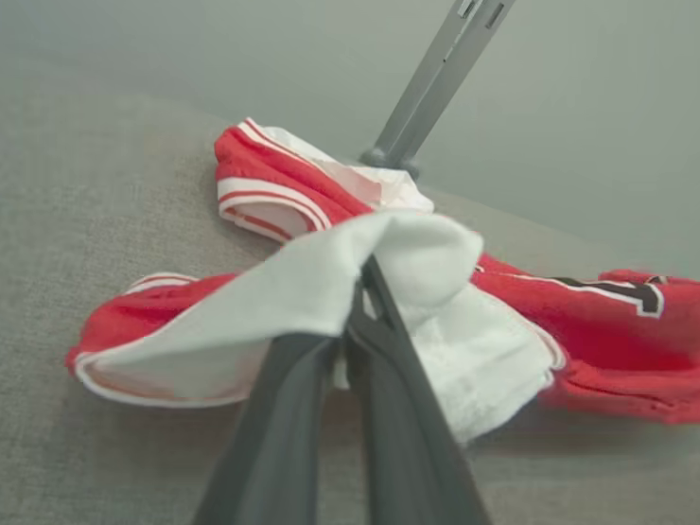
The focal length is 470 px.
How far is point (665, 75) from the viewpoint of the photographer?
734 mm

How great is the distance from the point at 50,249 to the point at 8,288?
0.085ft

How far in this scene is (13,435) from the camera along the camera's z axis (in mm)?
144

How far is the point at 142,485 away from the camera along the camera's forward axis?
15.2 centimetres

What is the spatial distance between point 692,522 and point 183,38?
2.200ft

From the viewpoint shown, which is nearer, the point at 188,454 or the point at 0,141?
the point at 188,454

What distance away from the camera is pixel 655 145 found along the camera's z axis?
0.83m

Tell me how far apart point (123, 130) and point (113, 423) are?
0.629 ft

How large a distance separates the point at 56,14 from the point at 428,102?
1.690ft

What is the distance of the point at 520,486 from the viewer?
0.734 ft

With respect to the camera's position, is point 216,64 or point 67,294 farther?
point 216,64

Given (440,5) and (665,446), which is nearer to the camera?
(665,446)

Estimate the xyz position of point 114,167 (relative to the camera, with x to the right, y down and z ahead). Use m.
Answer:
(-0.131, -0.053, 0.249)

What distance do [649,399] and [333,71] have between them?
1.827 feet

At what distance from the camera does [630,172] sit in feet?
2.86

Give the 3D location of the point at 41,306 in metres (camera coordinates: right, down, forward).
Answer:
(-0.122, 0.017, 0.176)

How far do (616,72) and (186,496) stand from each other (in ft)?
2.70

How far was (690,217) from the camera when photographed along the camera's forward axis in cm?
98.1

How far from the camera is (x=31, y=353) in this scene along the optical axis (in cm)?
16.2

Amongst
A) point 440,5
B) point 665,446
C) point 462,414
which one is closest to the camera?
point 462,414

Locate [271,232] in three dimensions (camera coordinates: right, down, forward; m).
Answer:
(-0.043, -0.017, 0.251)

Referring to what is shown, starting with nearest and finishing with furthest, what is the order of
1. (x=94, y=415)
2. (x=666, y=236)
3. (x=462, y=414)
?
(x=462, y=414)
(x=94, y=415)
(x=666, y=236)

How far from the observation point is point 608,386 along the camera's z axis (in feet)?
0.75
